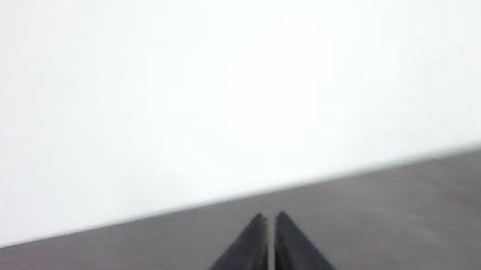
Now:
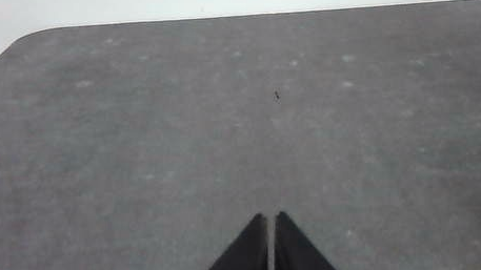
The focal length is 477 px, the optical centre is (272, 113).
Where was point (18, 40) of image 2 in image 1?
out of view
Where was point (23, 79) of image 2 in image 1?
out of view
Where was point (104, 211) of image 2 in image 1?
out of view
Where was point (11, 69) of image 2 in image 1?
out of view
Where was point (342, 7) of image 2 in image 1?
[218, 200]
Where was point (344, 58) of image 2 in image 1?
out of view
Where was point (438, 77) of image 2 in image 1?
out of view
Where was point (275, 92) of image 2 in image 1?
out of view
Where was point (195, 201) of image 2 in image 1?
out of view
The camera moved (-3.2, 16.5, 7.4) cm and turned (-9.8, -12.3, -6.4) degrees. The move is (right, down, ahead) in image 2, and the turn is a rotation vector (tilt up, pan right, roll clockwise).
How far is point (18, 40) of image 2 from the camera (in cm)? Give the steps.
Same point in image 1: out of view, so can't triangulate
Depth: about 66.5 cm
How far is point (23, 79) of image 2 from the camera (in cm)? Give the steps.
Same point in image 1: out of view, so can't triangulate
Depth: about 54.3 cm
